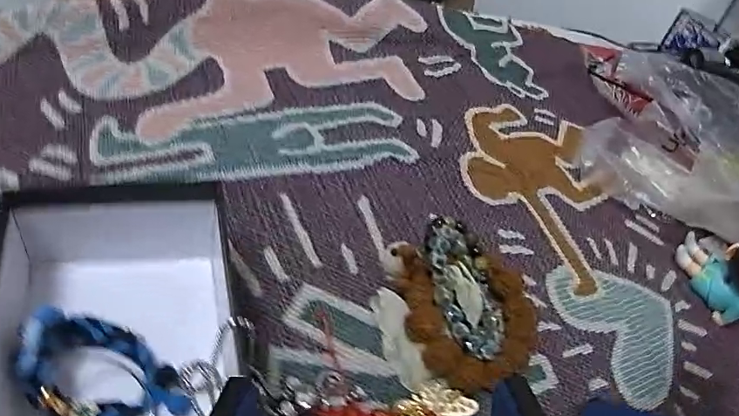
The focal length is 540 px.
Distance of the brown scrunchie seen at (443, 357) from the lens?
25.2 cm
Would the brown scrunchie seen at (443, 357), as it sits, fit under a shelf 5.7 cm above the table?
yes
